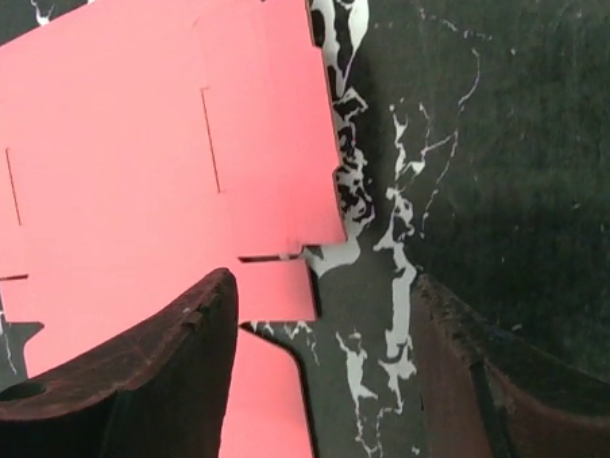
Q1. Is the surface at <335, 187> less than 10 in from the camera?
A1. Yes.

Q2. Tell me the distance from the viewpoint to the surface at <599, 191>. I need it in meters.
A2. 0.134 m.

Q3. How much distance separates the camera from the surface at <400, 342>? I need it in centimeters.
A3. 17.1 cm.

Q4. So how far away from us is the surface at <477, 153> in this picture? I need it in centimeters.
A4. 15.0 cm.

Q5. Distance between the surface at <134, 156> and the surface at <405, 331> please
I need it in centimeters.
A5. 12.1 cm.

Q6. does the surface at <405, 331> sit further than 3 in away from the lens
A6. Yes.

